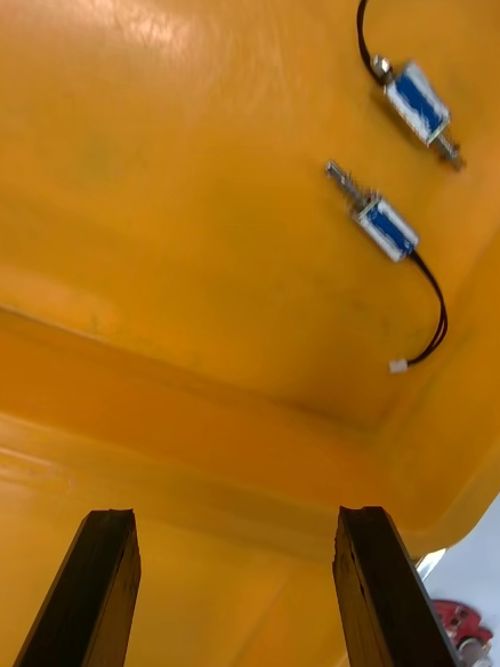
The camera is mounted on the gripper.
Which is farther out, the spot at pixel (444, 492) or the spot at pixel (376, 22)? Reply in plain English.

The spot at pixel (444, 492) is further away.

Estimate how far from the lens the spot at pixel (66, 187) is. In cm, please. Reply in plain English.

It's about 18.9cm away.

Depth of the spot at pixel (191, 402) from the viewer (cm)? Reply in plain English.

Roughly 21.0cm from the viewpoint.

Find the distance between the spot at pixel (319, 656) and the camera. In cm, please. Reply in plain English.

Roughly 24.1cm.

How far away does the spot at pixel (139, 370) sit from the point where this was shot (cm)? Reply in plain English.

About 21.6cm.

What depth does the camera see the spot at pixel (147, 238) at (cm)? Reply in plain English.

20.0cm from the camera.

